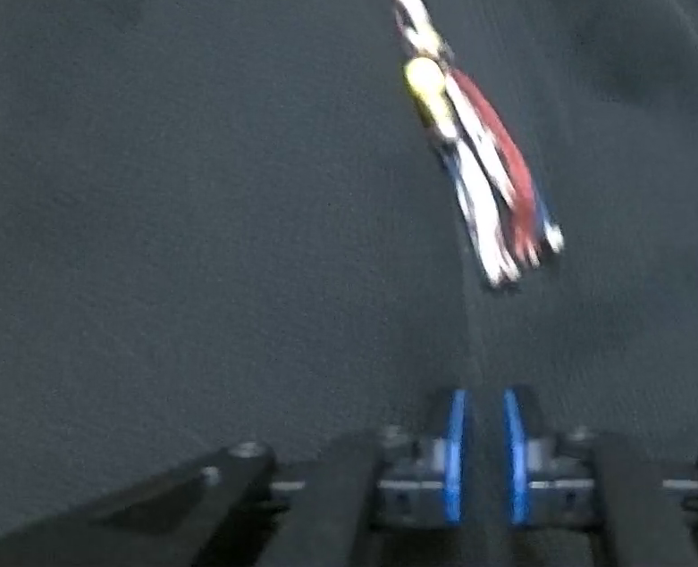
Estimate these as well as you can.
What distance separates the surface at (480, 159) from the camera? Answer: About 18.1 centimetres.
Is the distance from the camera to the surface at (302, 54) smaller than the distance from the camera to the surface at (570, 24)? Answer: Yes.
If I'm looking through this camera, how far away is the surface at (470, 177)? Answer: About 17.9 centimetres.
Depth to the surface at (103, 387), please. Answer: About 12.8 centimetres.
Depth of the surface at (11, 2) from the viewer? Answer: About 13.9 centimetres.
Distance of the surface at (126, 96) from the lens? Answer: About 14.8 centimetres.
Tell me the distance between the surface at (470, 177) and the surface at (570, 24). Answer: About 8.9 centimetres.
